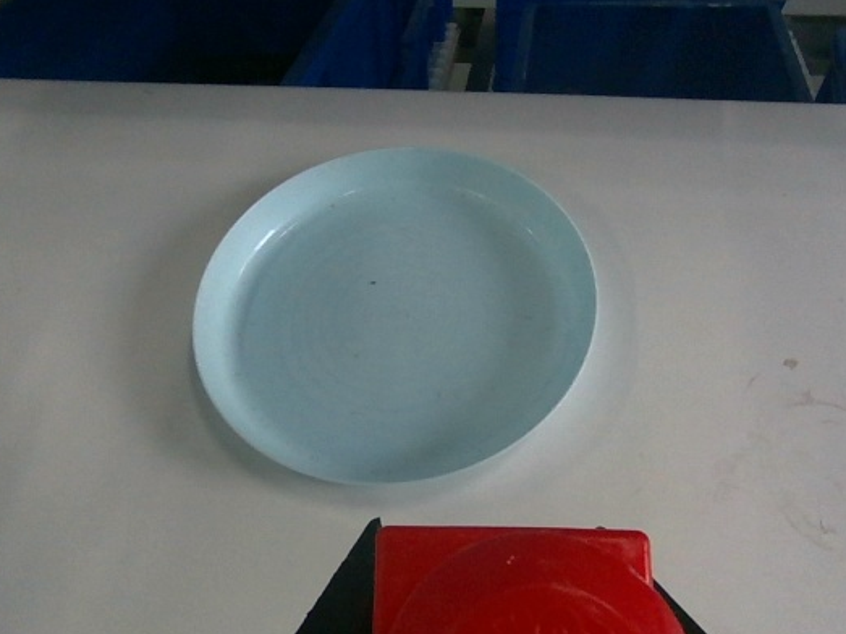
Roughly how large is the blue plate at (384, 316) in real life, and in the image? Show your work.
Actual size ≈ 18.0 cm
Opposite edges: (194, 316), (594, 316)
Size in the image = 594 - 194 = 400 px
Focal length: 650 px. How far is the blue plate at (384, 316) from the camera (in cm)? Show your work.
Distance from the camera = focal length * actual size / size in the image = 650 * 18.0 / 400 = 29.2 cm
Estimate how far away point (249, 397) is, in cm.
28.9
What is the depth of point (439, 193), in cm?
33.8
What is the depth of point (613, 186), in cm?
33.9
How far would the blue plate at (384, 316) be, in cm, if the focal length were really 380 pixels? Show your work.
Distance from the camera = focal length * actual size / size in the image = 380 * 18.0 / 400 = 17.1 cm
